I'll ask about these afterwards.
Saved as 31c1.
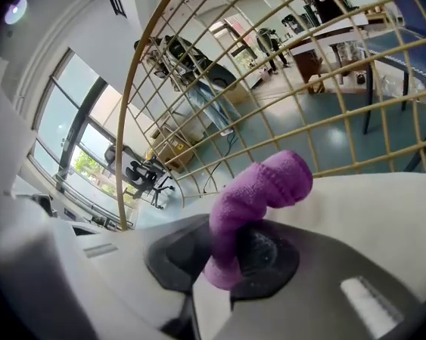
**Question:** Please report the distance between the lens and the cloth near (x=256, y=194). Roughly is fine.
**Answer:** 0.07m

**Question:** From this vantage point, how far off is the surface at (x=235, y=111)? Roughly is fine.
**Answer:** 1.23m

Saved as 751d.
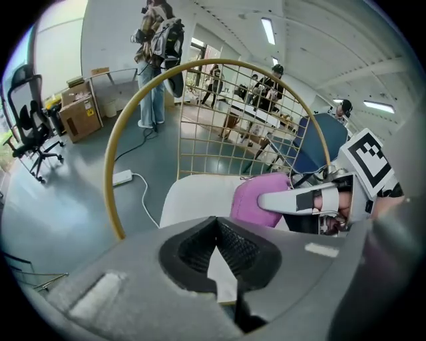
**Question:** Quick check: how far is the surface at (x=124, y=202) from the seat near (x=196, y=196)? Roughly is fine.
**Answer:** 0.64m

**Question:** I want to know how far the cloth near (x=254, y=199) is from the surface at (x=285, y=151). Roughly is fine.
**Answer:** 0.60m

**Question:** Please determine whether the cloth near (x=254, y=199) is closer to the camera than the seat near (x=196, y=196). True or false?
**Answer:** true

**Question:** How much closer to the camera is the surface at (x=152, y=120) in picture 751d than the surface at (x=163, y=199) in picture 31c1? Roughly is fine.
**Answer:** 0.83m

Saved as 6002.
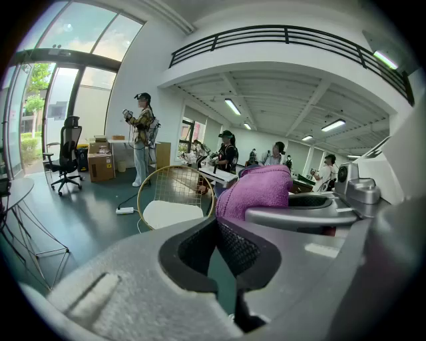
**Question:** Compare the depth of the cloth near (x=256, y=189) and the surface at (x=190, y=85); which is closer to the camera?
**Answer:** the cloth near (x=256, y=189)

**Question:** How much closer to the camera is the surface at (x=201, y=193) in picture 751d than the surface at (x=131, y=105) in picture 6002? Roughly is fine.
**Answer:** 1.59m

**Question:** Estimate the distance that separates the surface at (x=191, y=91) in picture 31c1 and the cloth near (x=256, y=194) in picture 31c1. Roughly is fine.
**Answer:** 1.29m

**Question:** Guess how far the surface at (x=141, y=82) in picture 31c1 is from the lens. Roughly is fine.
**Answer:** 1.69m

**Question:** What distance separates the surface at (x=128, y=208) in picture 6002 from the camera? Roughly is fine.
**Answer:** 0.96m

